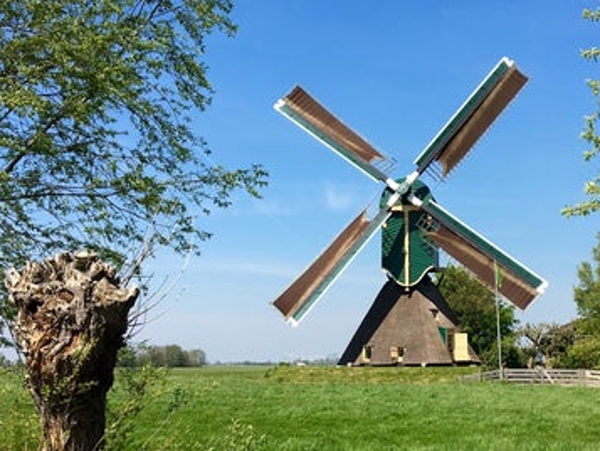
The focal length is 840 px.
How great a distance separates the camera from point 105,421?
5.01 metres

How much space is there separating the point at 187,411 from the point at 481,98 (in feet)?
72.1

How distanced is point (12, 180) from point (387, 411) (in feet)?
43.7

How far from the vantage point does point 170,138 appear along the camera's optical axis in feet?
30.4

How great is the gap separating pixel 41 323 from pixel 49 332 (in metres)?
0.07

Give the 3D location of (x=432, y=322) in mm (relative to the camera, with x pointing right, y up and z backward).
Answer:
(6312, -4594, -39352)

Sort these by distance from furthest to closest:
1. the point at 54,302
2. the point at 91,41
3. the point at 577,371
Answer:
the point at 577,371 → the point at 91,41 → the point at 54,302

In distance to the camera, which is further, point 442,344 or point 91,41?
point 442,344

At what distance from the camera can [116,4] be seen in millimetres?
8634

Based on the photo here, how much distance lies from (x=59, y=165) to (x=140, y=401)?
397 centimetres

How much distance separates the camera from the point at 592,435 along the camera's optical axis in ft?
48.8

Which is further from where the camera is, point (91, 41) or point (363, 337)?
point (363, 337)

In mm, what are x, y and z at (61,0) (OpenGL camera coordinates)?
(-2232, 2120, -8218)

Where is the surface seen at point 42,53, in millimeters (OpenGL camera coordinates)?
(-2345, 1586, -8030)

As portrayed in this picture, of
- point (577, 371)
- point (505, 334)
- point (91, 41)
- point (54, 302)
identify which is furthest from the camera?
point (505, 334)

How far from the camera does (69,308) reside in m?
4.53

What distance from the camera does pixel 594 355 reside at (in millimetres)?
38820

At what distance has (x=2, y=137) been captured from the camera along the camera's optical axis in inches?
308

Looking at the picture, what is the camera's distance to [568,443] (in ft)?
43.7

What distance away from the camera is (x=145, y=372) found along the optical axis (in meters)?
5.32

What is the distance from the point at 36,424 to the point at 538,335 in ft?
130

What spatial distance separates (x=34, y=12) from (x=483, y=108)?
30.8 m

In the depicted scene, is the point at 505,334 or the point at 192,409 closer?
the point at 192,409
